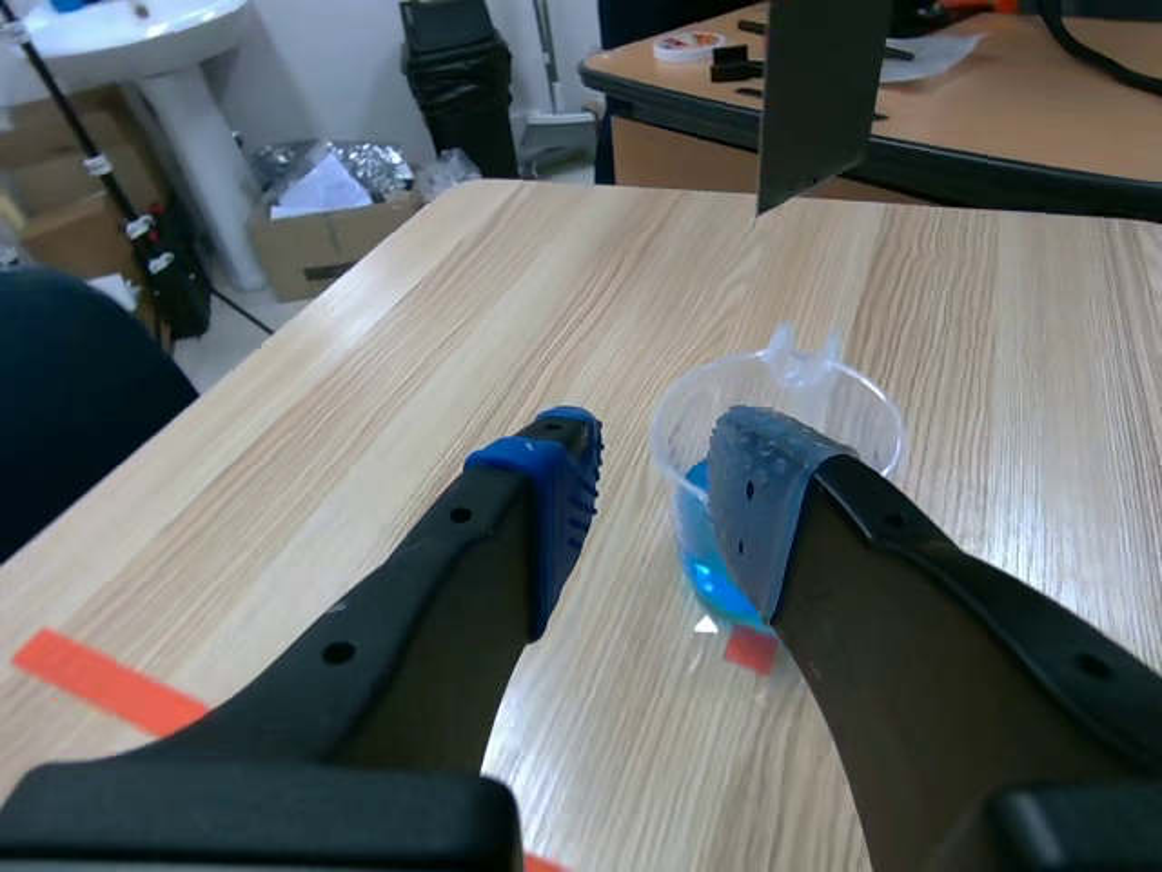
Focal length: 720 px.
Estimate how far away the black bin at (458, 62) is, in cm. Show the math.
Real size: about 28.5 cm
Edges: (412, 92), (508, 86)
Size in the image = sqrt((508 - 412)^2 + (92 - 86)^2) = 96 px
Distance = focal length * real size / size in the image = 720 * 28.5 / 96 = 213.8 cm
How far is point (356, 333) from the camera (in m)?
0.512
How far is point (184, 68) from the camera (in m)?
1.855
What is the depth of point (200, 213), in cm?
214.3
